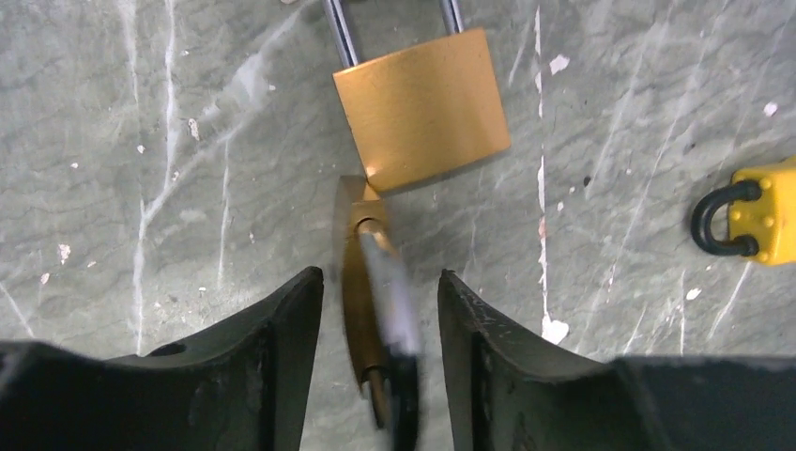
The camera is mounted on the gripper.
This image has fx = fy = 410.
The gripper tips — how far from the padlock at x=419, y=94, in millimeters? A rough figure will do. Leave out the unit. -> 66
